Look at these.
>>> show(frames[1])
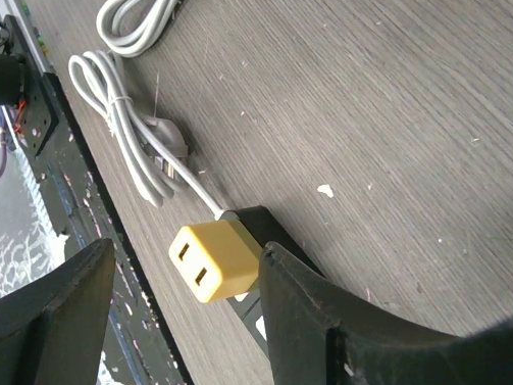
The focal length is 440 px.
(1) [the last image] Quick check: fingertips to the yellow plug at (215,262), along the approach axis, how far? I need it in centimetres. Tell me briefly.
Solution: Estimated 4.0 centimeters.
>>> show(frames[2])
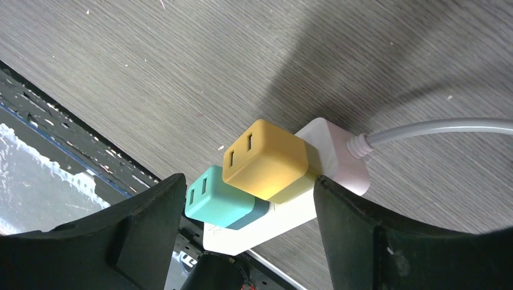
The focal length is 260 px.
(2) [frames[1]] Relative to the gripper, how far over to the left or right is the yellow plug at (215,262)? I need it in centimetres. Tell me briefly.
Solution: Estimate: 1.5 centimeters right.
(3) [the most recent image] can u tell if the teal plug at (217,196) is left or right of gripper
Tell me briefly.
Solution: Left, that's it.
